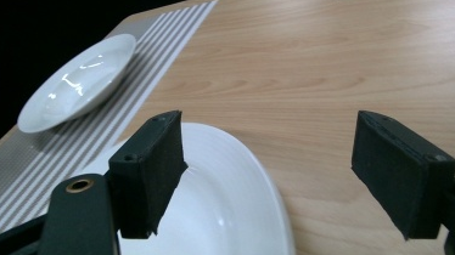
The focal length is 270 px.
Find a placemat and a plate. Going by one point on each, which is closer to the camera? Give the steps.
Placemat: pixel (37, 159), depth ~ 37.1 cm
Plate: pixel (80, 84), depth ~ 45.8 cm
Compare the depths: 37.1 < 45.8
Closer: placemat
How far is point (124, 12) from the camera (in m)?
1.138
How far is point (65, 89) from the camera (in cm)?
45.0
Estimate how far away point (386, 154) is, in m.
0.078
